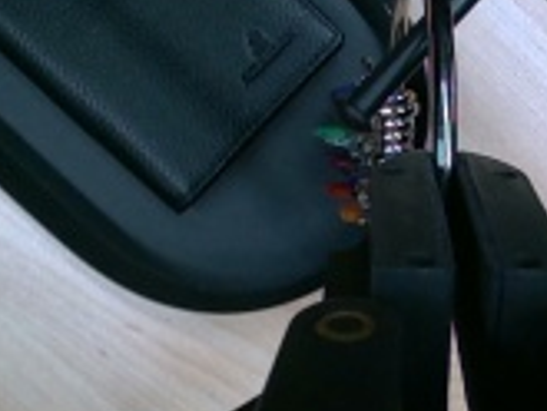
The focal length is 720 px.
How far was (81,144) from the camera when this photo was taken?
0.988ft

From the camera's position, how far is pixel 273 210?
300 mm

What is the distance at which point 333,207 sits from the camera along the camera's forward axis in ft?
0.977

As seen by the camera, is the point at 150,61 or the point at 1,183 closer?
the point at 150,61

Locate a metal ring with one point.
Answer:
(432, 41)

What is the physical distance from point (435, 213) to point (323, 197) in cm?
20.7

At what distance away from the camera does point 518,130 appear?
0.292m

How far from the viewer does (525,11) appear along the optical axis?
0.287 meters

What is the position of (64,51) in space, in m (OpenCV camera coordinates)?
(-0.076, -0.057, 0.280)

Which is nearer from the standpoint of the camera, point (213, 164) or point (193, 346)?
point (213, 164)

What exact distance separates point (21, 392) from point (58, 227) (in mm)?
71

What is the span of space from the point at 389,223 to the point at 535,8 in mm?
235

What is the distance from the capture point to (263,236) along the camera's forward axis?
301mm

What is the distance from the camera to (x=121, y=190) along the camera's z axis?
0.992 feet

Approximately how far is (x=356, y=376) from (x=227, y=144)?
22.0 cm

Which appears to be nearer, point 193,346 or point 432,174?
point 432,174

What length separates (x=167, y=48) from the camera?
0.280 m

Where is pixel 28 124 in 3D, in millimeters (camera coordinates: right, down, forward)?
(-95, -32, 302)
